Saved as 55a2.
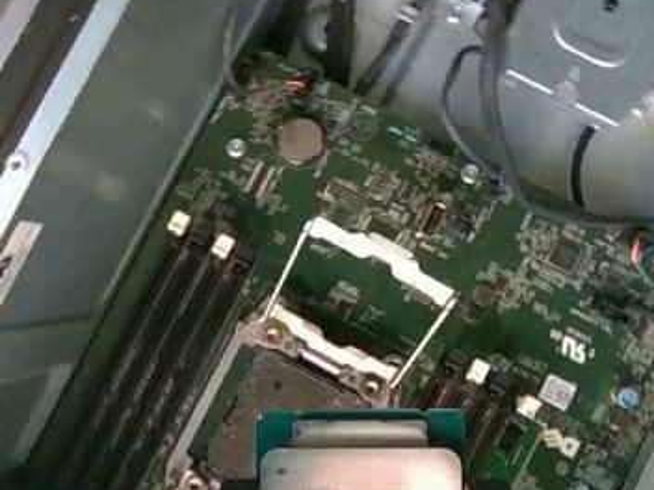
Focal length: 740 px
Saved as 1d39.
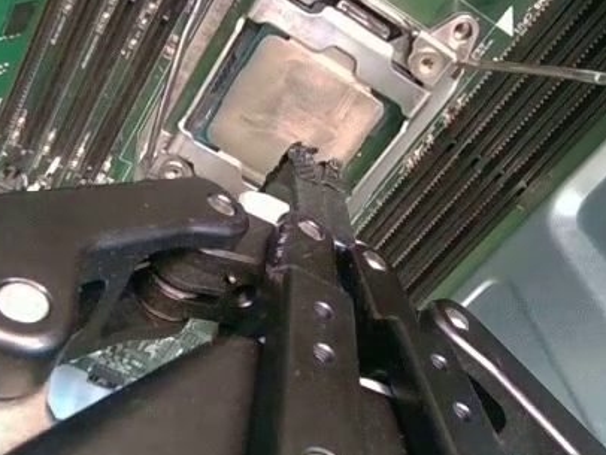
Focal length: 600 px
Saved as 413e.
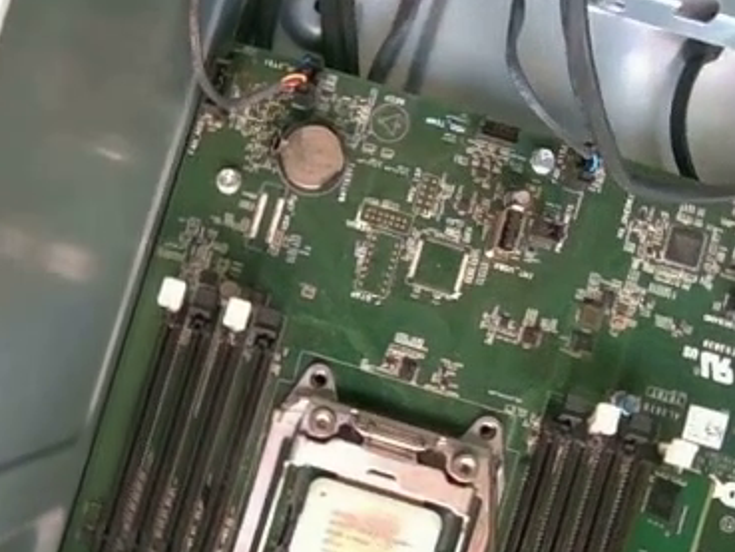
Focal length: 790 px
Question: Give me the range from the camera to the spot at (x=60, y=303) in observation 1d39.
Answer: The camera is 2.7 in from the spot at (x=60, y=303) in observation 1d39.

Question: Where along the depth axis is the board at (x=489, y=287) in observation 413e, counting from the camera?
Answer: 10.0 in from the camera.

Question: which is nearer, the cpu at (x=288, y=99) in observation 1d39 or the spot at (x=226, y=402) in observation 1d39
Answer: Should be the spot at (x=226, y=402) in observation 1d39.

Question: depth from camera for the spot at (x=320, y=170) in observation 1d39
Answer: Estimated at 6.3 in.

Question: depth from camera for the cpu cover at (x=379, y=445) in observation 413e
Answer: That's 9.6 in.

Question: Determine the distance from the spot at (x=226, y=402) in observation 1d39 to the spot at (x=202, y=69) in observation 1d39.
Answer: My estimate is 4.9 in.

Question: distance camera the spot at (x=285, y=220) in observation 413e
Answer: Around 10.0 in.

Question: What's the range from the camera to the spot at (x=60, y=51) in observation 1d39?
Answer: The spot at (x=60, y=51) in observation 1d39 sits about 6.6 in away.

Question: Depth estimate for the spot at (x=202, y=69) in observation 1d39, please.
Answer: It's roughly 6.9 in from the lens.

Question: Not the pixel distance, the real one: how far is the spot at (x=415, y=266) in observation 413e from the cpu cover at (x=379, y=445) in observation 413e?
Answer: Just about 2.3 in.

